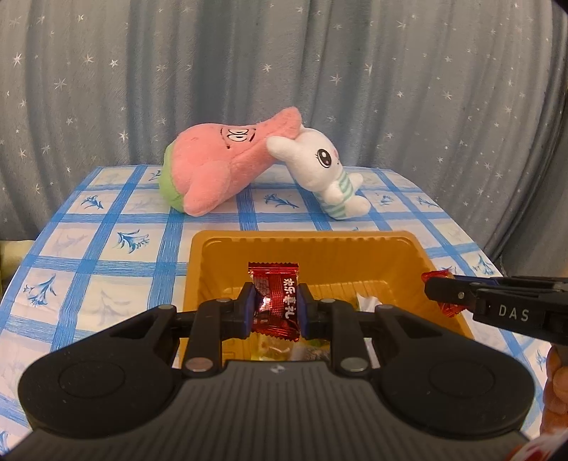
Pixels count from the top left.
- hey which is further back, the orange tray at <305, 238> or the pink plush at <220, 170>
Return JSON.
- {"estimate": "pink plush"}
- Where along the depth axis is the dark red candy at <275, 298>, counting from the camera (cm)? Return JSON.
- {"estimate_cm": 15}
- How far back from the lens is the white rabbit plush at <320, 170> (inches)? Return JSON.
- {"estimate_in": 14}
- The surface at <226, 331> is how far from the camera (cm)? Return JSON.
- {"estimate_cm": 9}
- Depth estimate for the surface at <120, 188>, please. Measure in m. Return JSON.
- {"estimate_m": 0.45}
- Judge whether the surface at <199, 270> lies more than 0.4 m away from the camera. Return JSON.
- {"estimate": false}
